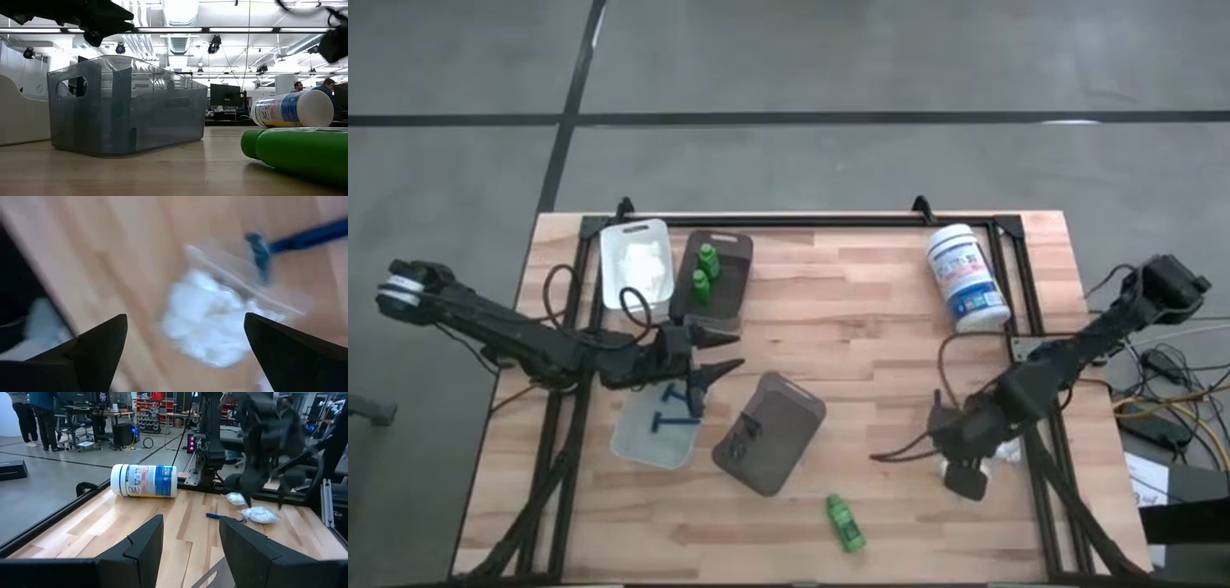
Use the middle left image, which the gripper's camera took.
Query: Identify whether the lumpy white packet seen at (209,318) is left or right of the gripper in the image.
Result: right
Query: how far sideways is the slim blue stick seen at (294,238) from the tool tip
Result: 6.7 centimetres right
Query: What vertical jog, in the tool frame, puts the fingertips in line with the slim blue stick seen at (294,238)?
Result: 4.9 centimetres up
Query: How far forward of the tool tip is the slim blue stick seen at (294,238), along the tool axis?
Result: approximately 2.2 centimetres
